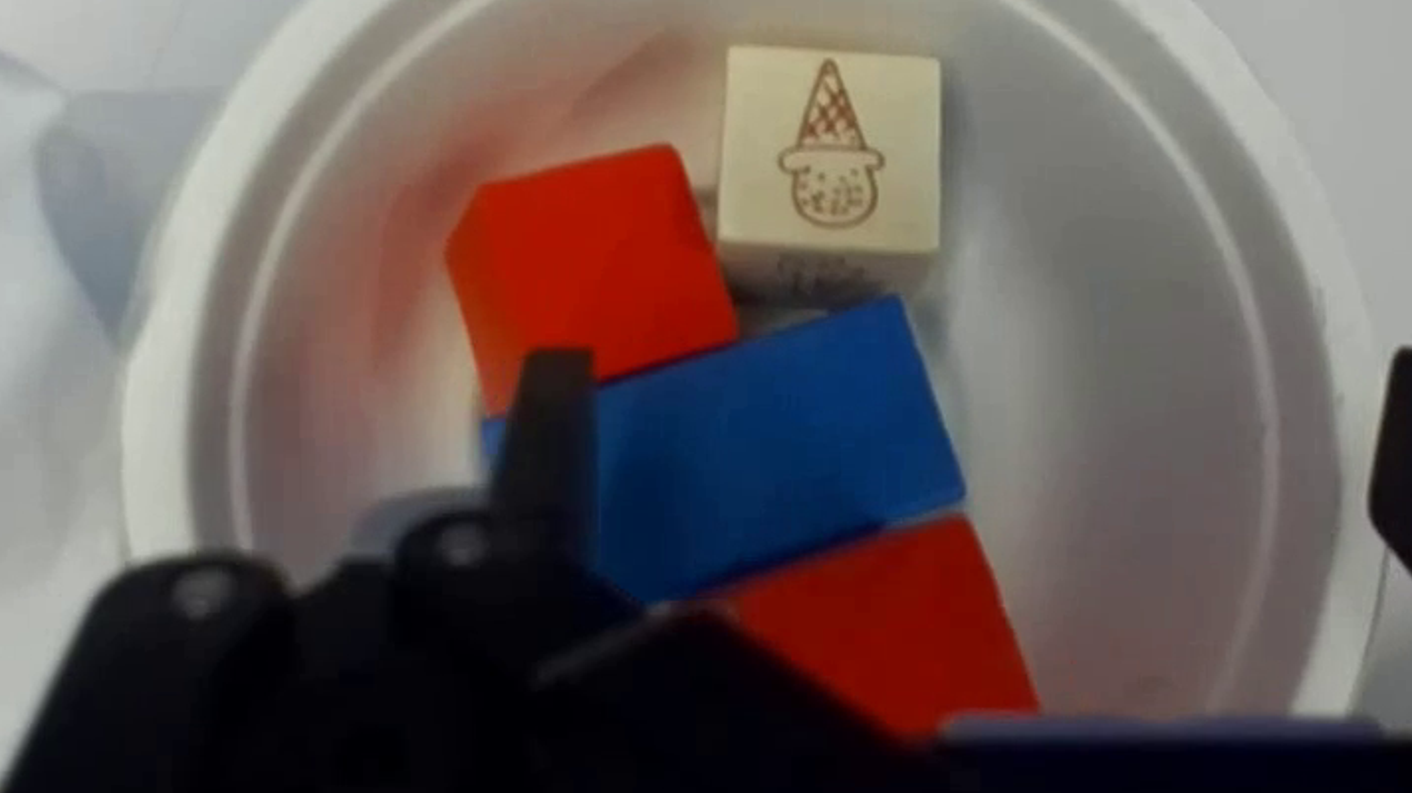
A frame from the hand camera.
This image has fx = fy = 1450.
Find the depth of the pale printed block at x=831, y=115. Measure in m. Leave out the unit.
0.207
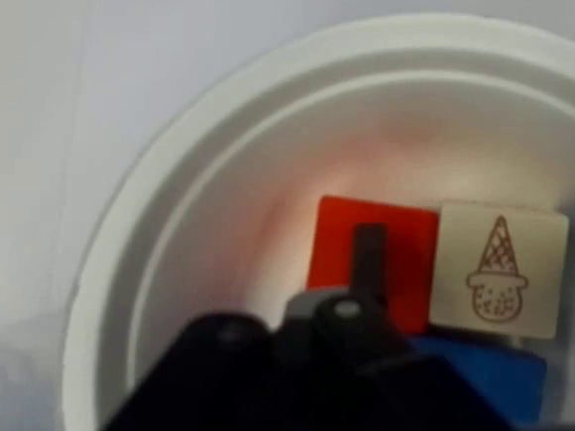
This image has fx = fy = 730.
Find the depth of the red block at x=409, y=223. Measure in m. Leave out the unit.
0.184
